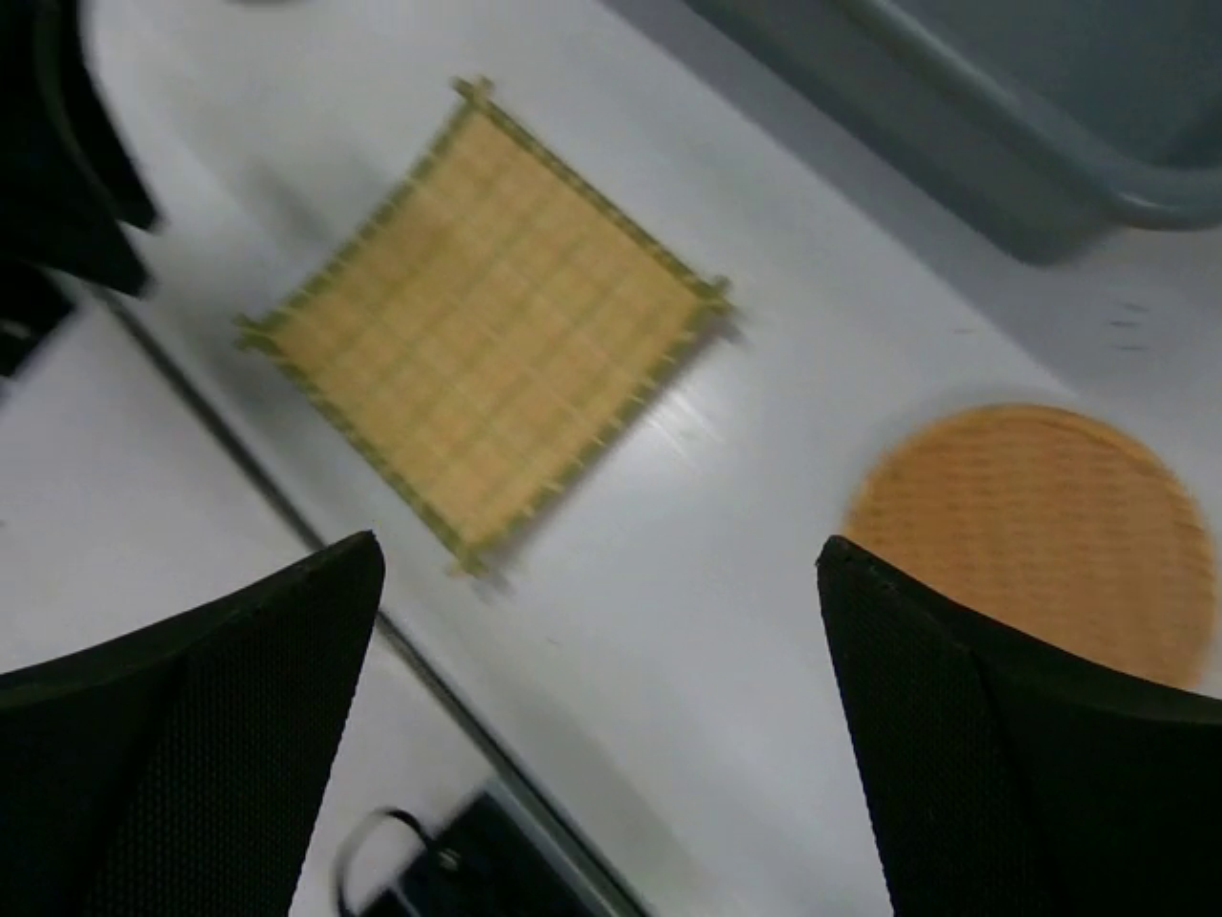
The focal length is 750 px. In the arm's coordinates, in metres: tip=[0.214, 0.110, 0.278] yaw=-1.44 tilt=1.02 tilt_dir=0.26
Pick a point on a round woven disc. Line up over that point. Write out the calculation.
Round woven disc: at (1033, 514)
Spot straight below the gripper: (719, 554)
Offset right in the image ~ 0.158 m
Offset up in the image ~ 0.020 m
Image right, in the arm's axes = (cos(yaw), sin(yaw)) = (cos(-1.44), sin(-1.44)) = (0.130, -0.991)
Image up, in the arm's axes = (-sin(yaw), cos(yaw)) = (0.991, 0.130)
Move = offset right * image right + offset up * image up = 0.158 * (0.130, -0.991) + 0.020 * (0.991, 0.130) = (0.040, -0.154) m
Goal = tip + move = (0.214, 0.110) + (0.040, -0.154) = (0.254, -0.044) m
Length of the move = sqrt(0.040**2 + (-0.154)**2) = 0.159 m
Already lined up (within 0.02 m)? 0.159 >= 0.02, so no
